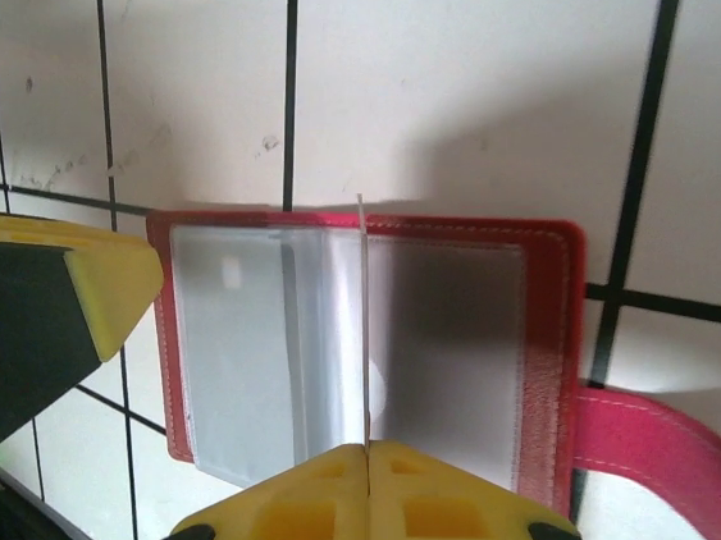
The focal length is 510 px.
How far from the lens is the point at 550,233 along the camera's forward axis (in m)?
0.12

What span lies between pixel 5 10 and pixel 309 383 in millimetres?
233

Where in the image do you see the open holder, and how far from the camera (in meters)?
(460, 344), 0.133 meters

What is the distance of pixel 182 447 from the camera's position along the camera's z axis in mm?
212

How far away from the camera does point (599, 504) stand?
0.13 meters

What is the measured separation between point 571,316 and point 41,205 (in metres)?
0.26

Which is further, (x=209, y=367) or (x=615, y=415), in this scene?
(x=209, y=367)

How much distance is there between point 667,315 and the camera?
4.42 inches

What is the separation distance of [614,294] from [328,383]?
0.09 metres

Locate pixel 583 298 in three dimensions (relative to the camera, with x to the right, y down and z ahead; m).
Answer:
(0.051, 0.007, 0.115)

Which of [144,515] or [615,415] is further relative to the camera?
[144,515]

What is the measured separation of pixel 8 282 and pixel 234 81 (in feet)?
0.30

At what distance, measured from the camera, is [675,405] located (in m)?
0.11

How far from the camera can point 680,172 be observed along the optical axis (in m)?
0.11

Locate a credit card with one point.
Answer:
(365, 320)

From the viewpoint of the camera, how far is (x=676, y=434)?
112 millimetres

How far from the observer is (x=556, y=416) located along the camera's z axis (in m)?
0.12

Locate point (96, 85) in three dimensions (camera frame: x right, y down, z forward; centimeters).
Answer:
(-11.1, -7.7, 21.2)

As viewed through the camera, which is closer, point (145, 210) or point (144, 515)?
point (145, 210)
